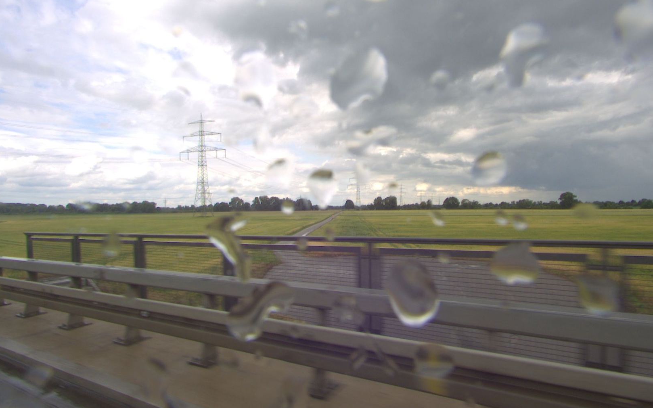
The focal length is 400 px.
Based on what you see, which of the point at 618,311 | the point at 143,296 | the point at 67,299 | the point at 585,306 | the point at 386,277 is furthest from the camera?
the point at 585,306

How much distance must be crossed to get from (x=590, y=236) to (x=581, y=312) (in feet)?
166

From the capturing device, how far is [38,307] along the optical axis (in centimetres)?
609

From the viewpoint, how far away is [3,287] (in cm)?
599

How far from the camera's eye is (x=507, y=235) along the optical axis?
68429mm

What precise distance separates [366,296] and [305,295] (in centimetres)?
413

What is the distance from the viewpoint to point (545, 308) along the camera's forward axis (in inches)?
899

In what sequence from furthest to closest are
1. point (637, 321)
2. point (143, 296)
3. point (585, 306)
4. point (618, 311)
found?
1. point (585, 306)
2. point (618, 311)
3. point (637, 321)
4. point (143, 296)

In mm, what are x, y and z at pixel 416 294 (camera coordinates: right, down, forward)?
(6283, 6048, 27377)

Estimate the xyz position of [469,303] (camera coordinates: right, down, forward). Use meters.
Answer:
(9.06, 6.05, 24.83)

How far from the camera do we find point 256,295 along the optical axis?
25700 millimetres

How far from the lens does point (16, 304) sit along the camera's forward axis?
6.75 metres

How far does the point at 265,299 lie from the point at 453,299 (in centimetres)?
1212

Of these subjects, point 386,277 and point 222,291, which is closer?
point 386,277

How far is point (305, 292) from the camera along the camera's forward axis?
27.2 metres

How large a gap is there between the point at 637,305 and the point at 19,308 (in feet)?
89.0

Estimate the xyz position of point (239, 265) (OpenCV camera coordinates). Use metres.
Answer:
(-1.10, 0.76, 5.04)

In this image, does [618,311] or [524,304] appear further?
[524,304]

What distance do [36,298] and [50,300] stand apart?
1.31 feet

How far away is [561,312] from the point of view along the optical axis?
21919 mm

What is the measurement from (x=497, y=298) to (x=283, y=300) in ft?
45.5

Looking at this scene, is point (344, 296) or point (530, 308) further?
point (344, 296)

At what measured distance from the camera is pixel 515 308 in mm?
23244
